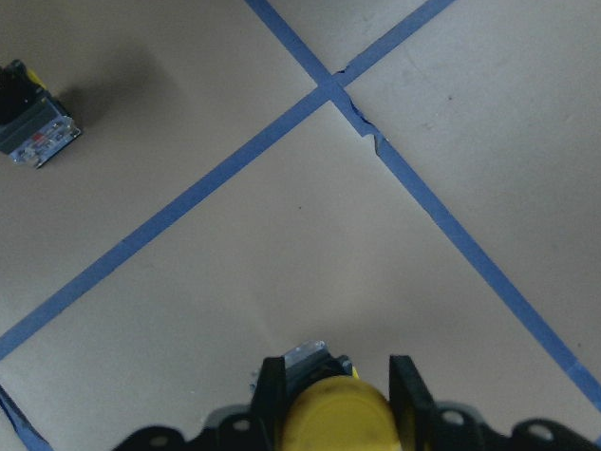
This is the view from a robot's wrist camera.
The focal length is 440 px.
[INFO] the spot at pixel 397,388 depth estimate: 0.144 m.
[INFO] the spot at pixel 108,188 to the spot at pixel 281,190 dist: 0.096 m.
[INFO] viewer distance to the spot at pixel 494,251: 0.241 m.
